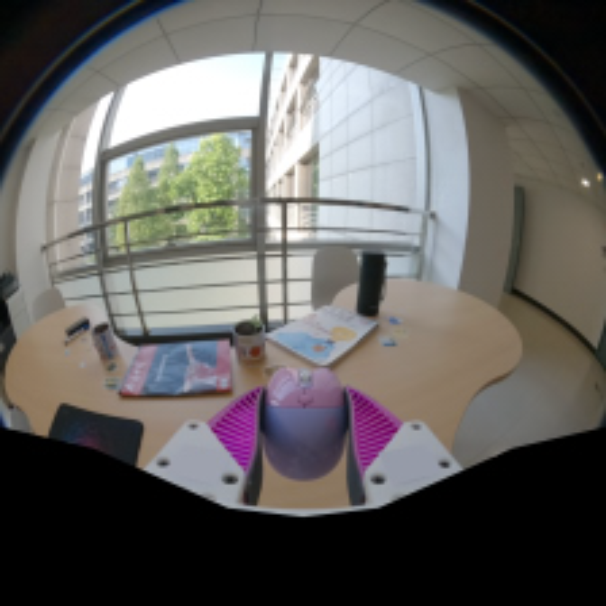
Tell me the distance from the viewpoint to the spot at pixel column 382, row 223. Close to 1.98 m.
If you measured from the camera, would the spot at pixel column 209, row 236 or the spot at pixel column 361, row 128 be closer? The spot at pixel column 209, row 236, I think.
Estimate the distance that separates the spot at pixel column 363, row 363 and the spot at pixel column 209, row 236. It's about 1.60 m.
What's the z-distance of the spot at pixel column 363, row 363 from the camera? The camera is 0.55 m from the spot at pixel column 363, row 363.
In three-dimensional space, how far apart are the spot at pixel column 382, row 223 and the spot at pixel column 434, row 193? ~0.62 m
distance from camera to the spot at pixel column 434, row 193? The camera is 1.80 m from the spot at pixel column 434, row 193.
